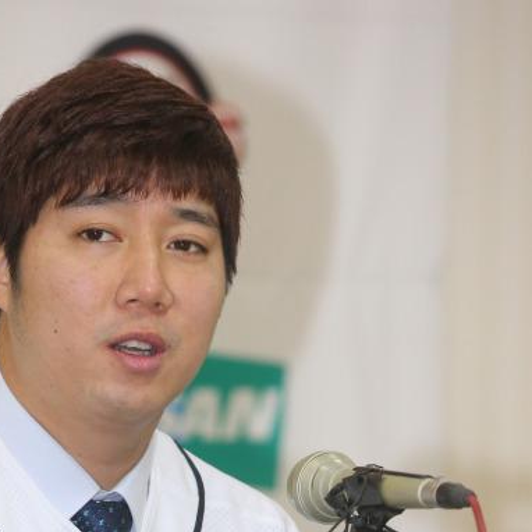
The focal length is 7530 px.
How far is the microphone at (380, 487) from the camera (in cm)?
461.4
